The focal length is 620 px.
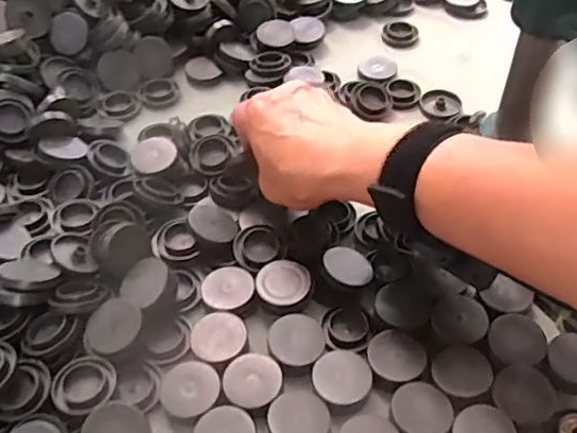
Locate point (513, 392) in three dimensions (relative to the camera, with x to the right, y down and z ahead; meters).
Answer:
(0.121, 0.095, 0.322)

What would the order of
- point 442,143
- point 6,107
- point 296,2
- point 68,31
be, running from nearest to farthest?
point 442,143, point 6,107, point 68,31, point 296,2

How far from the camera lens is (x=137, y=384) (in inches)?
13.49

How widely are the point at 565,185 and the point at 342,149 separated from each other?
11.3cm

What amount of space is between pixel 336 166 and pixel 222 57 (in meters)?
0.249

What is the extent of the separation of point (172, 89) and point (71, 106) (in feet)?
0.279

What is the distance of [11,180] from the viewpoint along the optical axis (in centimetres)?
44.8

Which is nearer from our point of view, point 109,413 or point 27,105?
point 109,413

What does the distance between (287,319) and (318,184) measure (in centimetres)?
8.4

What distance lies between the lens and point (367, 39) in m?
0.569

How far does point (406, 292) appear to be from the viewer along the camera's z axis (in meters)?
0.365

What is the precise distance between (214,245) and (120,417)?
119 mm

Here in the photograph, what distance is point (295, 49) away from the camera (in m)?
0.548

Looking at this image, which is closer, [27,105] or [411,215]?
[411,215]

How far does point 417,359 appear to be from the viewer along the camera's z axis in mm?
337

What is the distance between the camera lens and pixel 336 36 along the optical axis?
0.570m

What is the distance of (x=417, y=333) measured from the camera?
34.7cm

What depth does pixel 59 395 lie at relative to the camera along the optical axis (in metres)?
0.331

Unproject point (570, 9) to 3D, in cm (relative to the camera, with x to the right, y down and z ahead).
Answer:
(14.8, -10.9, 32.9)

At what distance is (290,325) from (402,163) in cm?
11.7

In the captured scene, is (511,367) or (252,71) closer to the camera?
(511,367)

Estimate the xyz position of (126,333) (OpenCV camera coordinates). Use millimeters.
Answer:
(-92, 67, 350)

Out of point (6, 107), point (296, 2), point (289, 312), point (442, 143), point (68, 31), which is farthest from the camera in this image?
point (296, 2)
